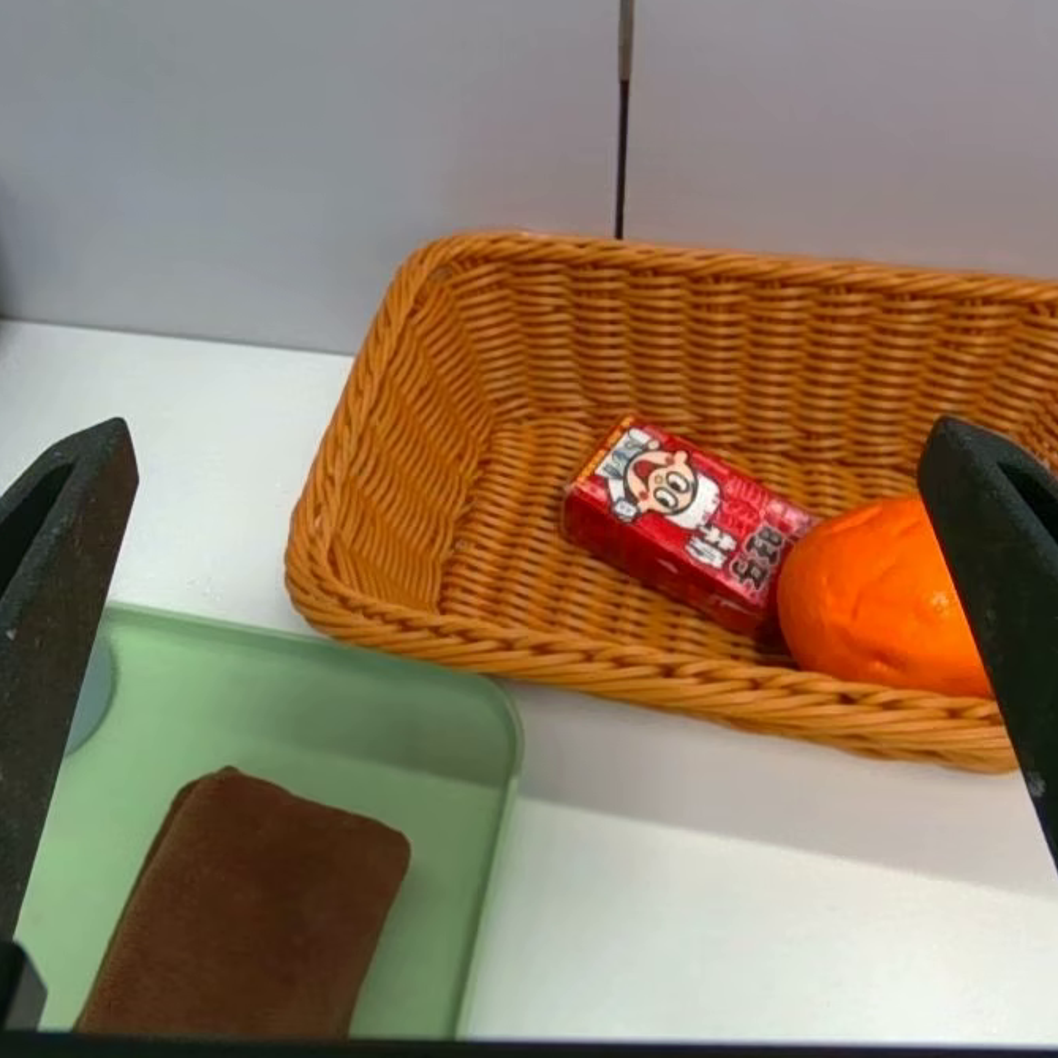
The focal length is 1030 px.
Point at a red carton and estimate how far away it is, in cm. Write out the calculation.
Position in the image: (669, 514)
Edge pixels: (655, 585), (724, 461)
Size in pixels = √((724 − 655)² + (585 − 461)²) = 142 px
Real size ≈ 5.7 cm
Depth = focal length × real size ÷ size in pixels = 1030 × 5.7 ÷ 142 = 41.3 cm
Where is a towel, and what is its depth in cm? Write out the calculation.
Position in the image: (241, 952)
Edge pixels: (133, 891), (363, 976)
Size in pixels = √((363 − 133)² + (976 − 891)²) = 245 px
Real size ≈ 7.6 cm
Depth = focal length × real size ÷ size in pixels = 1030 × 7.6 ÷ 245 = 32.0 cm
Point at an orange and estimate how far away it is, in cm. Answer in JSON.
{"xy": [873, 620], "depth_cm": 32.1}
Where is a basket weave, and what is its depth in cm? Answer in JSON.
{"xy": [796, 359], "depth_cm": 42.1}
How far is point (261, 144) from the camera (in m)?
0.432
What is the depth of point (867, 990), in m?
0.327
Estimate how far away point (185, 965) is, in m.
0.294
